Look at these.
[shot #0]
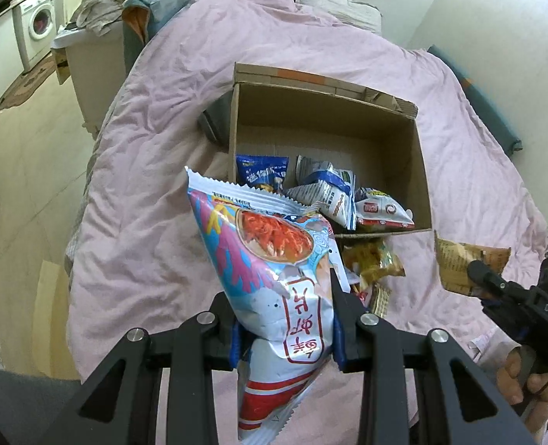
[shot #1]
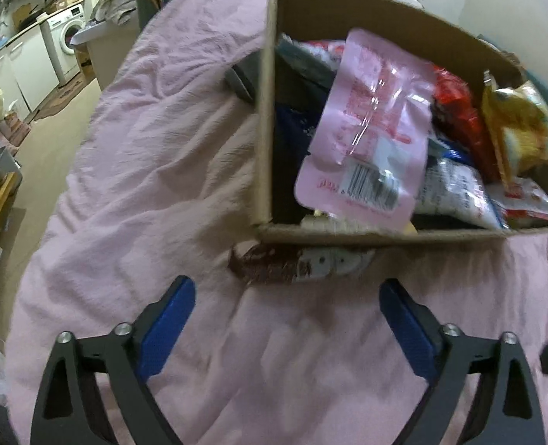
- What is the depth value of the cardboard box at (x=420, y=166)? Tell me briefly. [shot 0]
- Around 31.0cm.
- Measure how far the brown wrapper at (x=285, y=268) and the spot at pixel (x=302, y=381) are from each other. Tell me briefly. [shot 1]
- 6.9cm or so.
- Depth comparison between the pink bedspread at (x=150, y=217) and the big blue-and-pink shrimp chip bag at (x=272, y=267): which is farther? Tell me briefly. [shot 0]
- Farther: the pink bedspread
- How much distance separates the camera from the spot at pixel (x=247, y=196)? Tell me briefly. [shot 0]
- 9.6cm from the camera.
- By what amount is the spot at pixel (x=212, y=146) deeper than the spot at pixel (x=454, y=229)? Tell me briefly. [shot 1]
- Roughly 7.2cm farther from the camera.
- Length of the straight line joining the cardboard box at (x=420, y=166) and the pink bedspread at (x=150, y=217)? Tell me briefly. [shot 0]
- 39.4cm
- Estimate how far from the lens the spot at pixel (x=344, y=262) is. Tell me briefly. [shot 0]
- It's about 31.2cm away.
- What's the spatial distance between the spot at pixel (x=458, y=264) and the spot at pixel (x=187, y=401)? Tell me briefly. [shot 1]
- Looks like 22.0cm.
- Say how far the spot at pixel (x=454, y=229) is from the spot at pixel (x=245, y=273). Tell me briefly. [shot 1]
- Close to 14.0cm.
